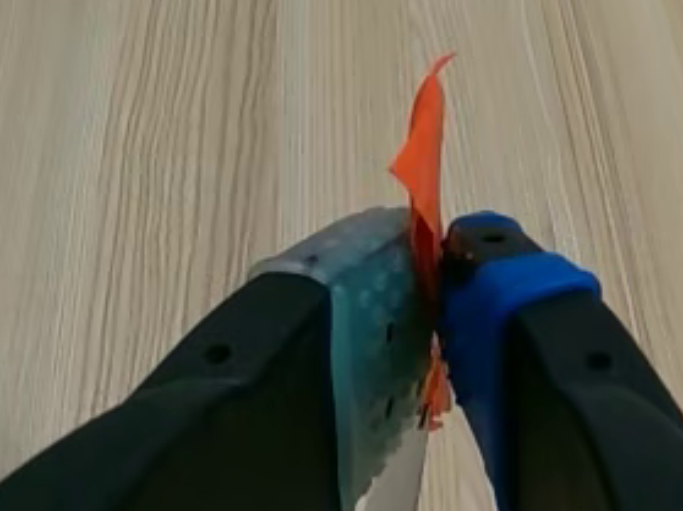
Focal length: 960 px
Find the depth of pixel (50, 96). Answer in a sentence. In this image, the depth of pixel (50, 96) is roughly 50.3 centimetres.
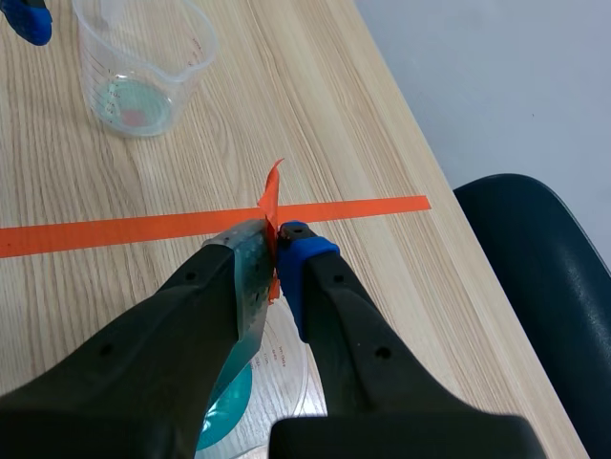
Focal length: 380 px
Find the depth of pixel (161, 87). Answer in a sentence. In this image, the depth of pixel (161, 87) is roughly 24.6 centimetres.
